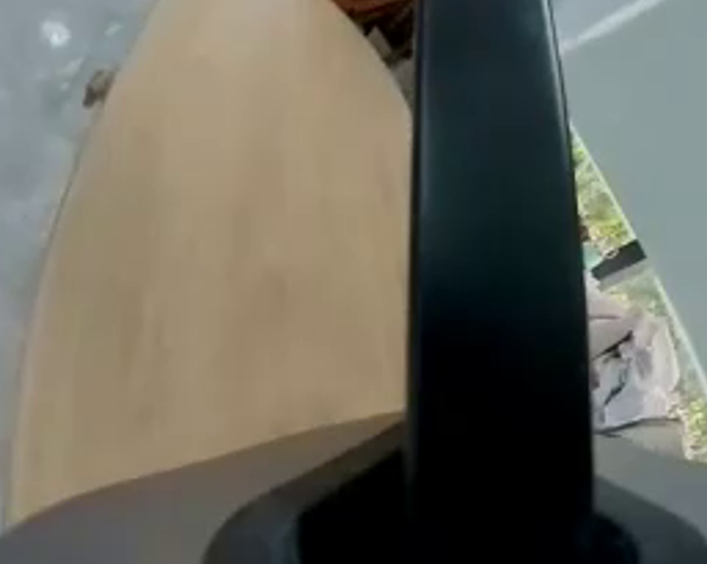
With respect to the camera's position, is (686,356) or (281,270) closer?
(281,270)

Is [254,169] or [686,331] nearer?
[254,169]

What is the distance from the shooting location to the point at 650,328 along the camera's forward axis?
0.928 metres

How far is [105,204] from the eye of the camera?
24.6 cm

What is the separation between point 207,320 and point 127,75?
195 millimetres

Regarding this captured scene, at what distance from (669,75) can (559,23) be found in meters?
0.488

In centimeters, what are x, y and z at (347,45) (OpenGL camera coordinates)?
(-2.3, 42.1, -68.1)

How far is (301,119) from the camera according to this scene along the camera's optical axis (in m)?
0.458

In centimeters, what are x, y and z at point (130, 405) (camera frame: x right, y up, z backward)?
(-11.8, -6.7, -21.7)

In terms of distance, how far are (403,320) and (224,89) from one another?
0.971 ft

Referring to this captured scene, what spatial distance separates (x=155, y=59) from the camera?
0.314 meters

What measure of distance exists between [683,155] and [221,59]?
139.2cm

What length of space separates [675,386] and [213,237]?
4.485 feet

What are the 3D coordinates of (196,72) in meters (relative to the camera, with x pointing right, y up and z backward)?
(-0.149, 0.183, -0.350)

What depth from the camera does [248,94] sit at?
15.73 inches

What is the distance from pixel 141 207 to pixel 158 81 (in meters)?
0.123

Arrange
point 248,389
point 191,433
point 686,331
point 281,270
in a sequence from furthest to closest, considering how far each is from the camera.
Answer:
point 686,331
point 281,270
point 248,389
point 191,433

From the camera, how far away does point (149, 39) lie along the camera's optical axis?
0.316 m

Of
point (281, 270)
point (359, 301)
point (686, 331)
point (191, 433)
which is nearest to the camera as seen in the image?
point (191, 433)

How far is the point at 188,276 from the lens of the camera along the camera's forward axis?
0.904 feet

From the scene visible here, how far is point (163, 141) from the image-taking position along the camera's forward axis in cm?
29.7

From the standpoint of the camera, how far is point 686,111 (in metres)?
1.060

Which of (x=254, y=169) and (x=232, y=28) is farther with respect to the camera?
(x=232, y=28)
